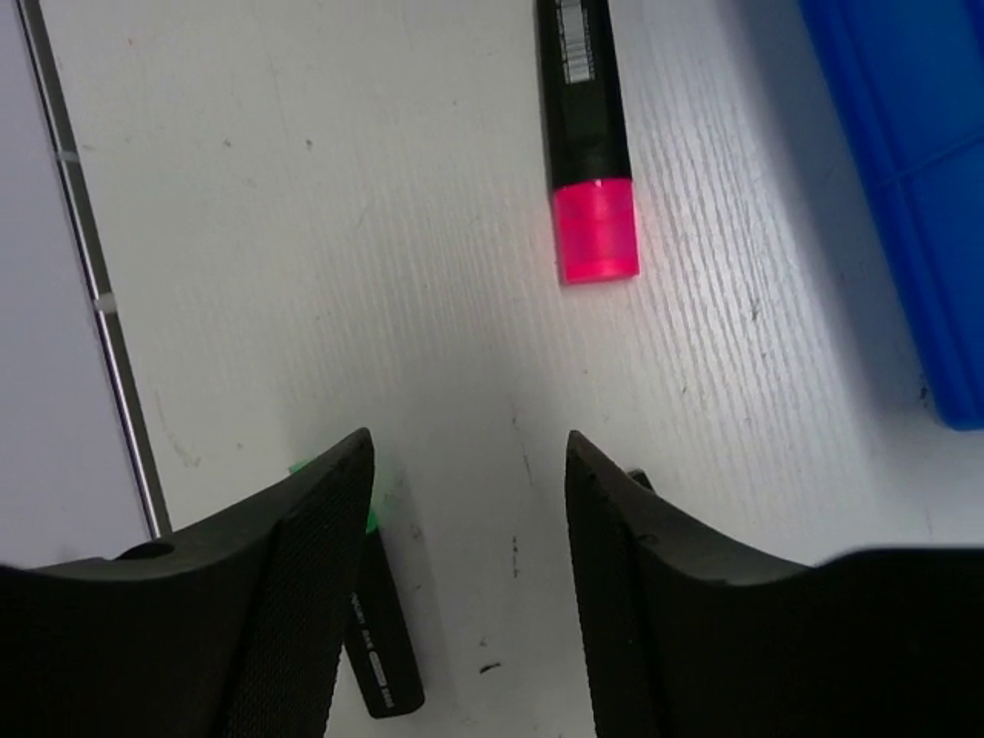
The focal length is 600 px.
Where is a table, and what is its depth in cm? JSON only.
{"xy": [308, 231], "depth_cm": 23.5}
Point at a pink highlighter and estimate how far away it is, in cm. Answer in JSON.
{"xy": [588, 139], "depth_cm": 20.1}
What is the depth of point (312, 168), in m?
0.233
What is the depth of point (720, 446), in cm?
21.5
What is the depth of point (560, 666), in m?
0.230
